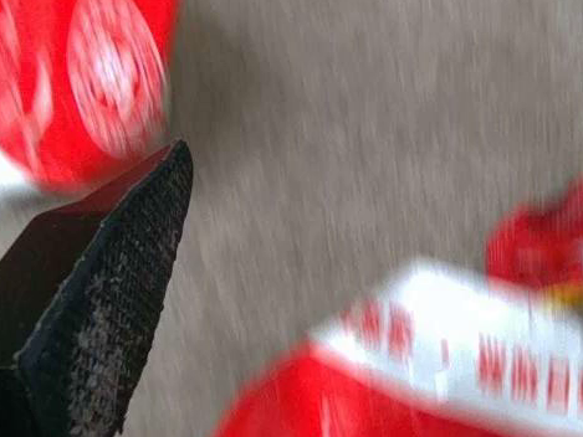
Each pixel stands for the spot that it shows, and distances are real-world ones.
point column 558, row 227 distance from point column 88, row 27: 7.8 inches
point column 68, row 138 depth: 8.7 inches
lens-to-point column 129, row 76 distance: 8.1 inches
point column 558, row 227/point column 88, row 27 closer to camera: Point column 88, row 27
